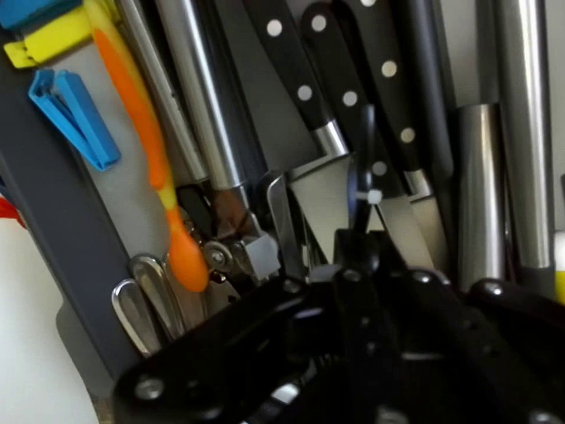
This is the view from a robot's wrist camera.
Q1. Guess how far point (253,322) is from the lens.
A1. approximately 105 mm

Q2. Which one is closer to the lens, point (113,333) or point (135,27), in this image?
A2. point (135,27)

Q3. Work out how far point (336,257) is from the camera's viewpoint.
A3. approximately 153 mm

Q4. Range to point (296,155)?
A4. approximately 239 mm

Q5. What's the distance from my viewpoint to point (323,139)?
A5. approximately 219 mm

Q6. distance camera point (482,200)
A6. approximately 211 mm

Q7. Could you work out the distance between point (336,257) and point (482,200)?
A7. approximately 99 mm

